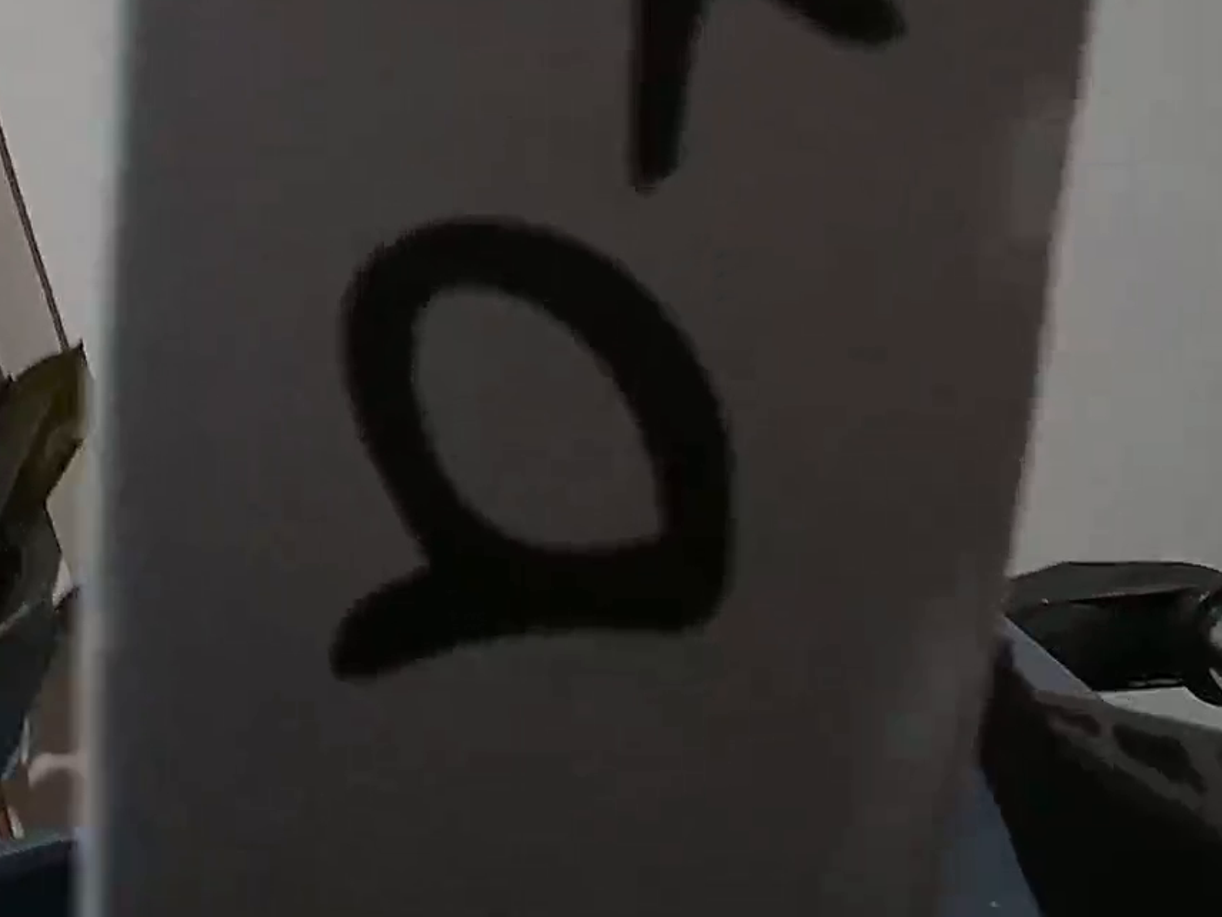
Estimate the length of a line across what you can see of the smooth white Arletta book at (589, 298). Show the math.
Real size: about 3.9 cm
Opposite edges: (104, 274), (1042, 321)
Apparent size = sqrt((1042 - 104)^2 + (321 - 274)^2) = 939 px
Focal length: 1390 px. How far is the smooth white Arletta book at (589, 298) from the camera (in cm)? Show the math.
Distance = focal length * real size / apparent size = 1390 * 3.9 / 939 = 5.8 cm
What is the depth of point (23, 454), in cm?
125.6
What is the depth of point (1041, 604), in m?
0.367
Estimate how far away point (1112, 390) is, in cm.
132.2
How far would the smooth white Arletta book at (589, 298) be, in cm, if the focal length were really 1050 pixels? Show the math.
Distance = focal length * real size / apparent size = 1050 * 3.9 / 939 = 4.4 cm
